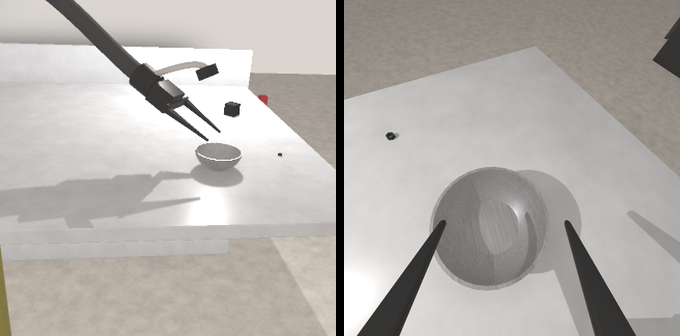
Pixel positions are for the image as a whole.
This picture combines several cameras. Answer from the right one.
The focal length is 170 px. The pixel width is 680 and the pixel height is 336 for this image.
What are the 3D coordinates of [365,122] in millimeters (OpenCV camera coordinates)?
(-210, -65, 250)

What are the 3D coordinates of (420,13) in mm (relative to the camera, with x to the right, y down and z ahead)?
(-1034, -1746, 1970)

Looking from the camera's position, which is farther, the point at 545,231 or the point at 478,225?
the point at 478,225

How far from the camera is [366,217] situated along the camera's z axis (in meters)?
0.190

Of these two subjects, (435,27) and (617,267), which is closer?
(617,267)

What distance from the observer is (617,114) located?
139.4 cm

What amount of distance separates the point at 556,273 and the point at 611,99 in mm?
1676

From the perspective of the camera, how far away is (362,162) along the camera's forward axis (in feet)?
0.723

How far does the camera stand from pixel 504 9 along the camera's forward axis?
7.018 feet

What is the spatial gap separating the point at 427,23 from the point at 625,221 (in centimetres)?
254.9

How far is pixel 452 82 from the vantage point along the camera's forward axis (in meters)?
0.301

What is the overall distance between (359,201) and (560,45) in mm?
2207

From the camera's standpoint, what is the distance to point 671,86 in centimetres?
160.6

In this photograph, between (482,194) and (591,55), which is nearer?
(482,194)

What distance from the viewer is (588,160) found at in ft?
0.792

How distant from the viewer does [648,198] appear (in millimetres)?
220

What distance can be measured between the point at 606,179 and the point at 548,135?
98 mm

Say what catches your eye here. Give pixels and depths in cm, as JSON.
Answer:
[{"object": "bowl", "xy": [490, 228], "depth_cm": 18.9}, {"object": "nut", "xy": [390, 134], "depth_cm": 24.0}]
